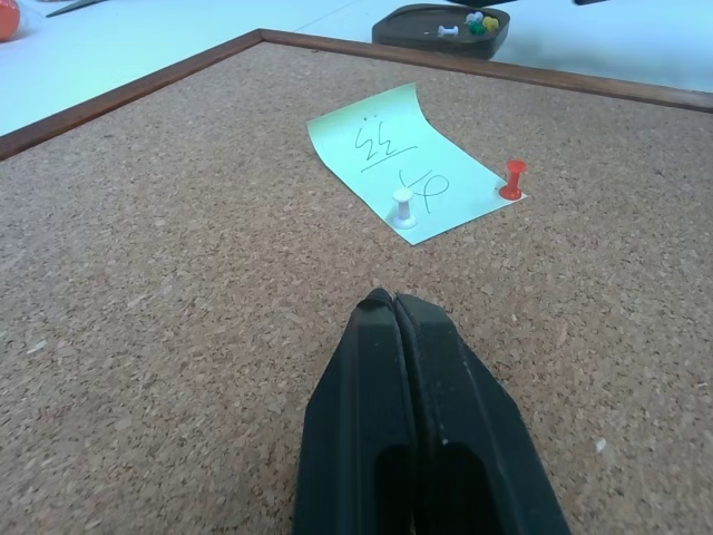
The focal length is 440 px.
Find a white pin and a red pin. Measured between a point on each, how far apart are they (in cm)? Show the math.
White pin: at (403, 207), depth ≈ 14.3 cm
Red pin: at (513, 178), depth ≈ 14.9 cm
Offset in the image plane ≈ 4.0 cm
Depth offset = 14.9 - 14.3 = 0.6 cm
Distance = √(offset in the image plane² + depth offset²) = √(4.0² + 0.6²) = 4.0 cm
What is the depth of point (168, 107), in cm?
21.9
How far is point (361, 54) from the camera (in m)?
0.263
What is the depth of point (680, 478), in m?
0.084
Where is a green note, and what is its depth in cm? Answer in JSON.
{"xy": [408, 162], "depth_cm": 17.2}
